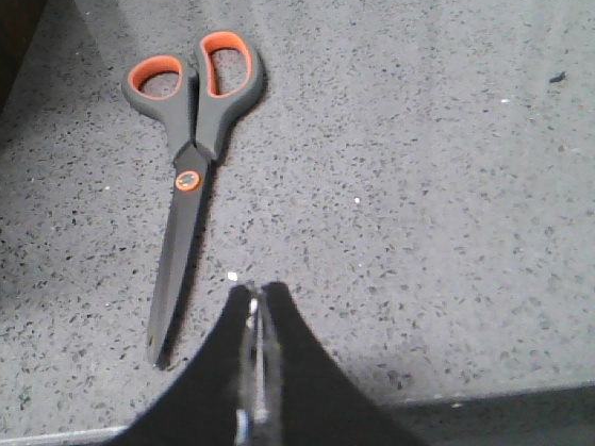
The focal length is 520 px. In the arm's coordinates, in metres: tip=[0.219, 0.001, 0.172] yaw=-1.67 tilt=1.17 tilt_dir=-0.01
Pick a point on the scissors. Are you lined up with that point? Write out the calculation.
Scissors: pixel (196, 113)
Spot straight below the gripper: (306, 427)
Offset right in the image ~ -0.041 m
Offset up in the image ~ 0.156 m
Image right, in the arm's axes = (cos(yaw), sin(yaw)) = (cos(-1.67), sin(-1.67)) = (-0.099, -0.995)
Image up, in the arm's axes = (-sin(yaw), cos(yaw)) = (0.995, -0.099)
Move = offset right * image right + offset up * image up = -0.041 * (-0.099, -0.995) + 0.156 * (0.995, -0.099) = (0.159, 0.025) m
Target = tip + move = (0.219, 0.001) + (0.159, 0.025) = (0.378, 0.026) m
Distance to move = sqrt(0.159**2 + 0.025**2) = 0.161 m
Lined up (within 0.02 m)? 0.161 >= 0.02, so no
